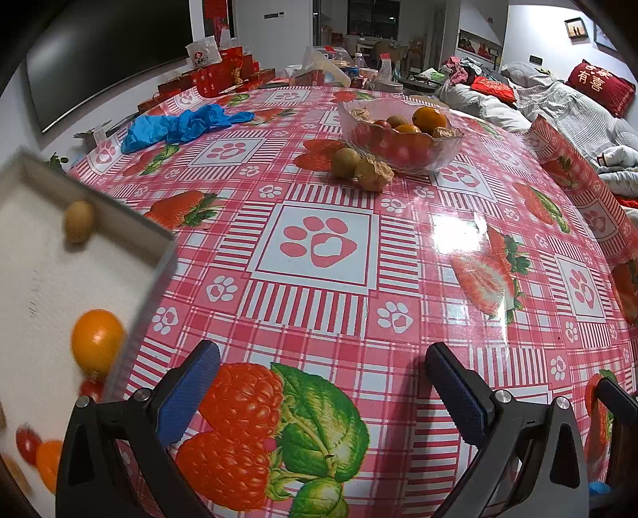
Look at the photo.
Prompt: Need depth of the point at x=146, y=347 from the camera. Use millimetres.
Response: Around 111 millimetres

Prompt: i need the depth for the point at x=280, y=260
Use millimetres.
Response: Around 147 millimetres

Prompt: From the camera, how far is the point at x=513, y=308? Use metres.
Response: Around 0.126 metres

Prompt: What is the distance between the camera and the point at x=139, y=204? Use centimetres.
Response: Around 19.0 centimetres

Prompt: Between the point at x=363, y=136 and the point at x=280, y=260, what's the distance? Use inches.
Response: Around 5.3 inches

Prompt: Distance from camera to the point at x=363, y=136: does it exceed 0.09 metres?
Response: Yes

